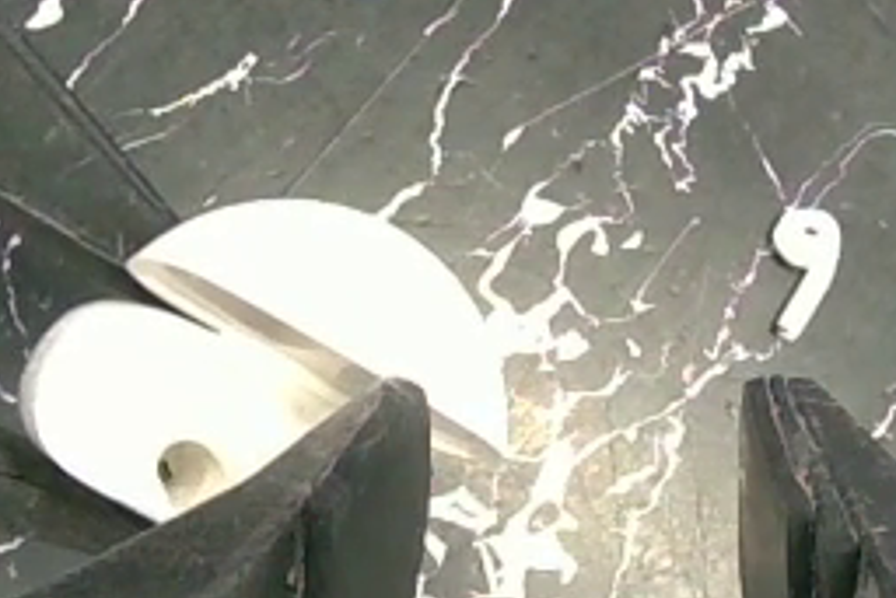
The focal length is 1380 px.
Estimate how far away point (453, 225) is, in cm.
33.5
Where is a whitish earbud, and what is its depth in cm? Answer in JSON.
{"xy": [817, 260], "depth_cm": 35.0}
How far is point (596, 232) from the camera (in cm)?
34.3
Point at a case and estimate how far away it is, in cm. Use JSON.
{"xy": [253, 379], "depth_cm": 15.5}
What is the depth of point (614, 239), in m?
0.343
